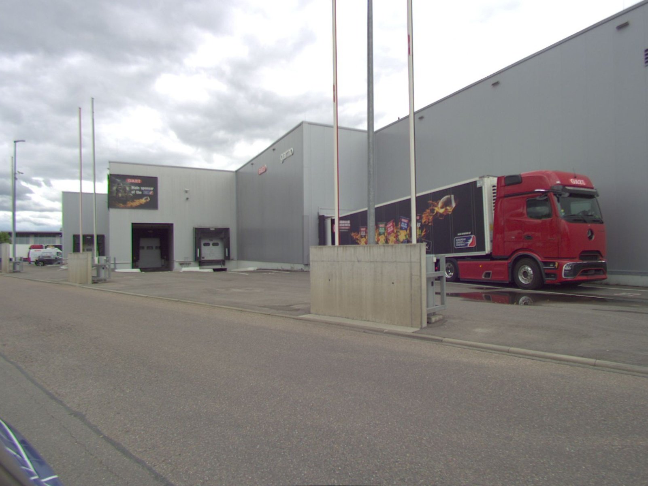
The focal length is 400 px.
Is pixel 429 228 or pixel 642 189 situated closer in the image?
pixel 642 189

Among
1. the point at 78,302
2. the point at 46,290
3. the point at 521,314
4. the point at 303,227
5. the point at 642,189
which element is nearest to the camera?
the point at 521,314

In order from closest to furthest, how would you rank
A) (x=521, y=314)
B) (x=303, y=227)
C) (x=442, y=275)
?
1. (x=442, y=275)
2. (x=521, y=314)
3. (x=303, y=227)

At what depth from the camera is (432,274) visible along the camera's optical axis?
7.04 meters

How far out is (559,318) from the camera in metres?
7.33

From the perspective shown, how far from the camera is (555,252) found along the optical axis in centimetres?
1228

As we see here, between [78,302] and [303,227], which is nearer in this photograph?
[78,302]

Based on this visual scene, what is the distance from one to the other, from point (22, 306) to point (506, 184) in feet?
51.1

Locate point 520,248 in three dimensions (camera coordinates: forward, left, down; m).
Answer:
(13.40, -6.63, 0.18)

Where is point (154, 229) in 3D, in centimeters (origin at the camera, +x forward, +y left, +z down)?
(4552, 1877, -141)

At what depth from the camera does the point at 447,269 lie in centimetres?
754

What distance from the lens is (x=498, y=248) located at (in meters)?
14.1

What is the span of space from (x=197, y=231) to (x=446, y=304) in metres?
35.6

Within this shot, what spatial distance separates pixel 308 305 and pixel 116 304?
5.66 metres

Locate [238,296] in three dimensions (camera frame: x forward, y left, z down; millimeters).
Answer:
(12545, 2625, 1605)

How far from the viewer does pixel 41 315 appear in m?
10.1

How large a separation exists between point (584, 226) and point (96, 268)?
768 inches

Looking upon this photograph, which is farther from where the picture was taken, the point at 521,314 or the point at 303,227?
the point at 303,227

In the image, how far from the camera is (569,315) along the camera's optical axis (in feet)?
25.5

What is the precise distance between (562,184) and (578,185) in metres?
0.67

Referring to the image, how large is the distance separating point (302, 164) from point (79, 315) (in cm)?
1814

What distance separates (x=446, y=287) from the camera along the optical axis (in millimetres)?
7437

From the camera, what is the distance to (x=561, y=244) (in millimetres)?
12129
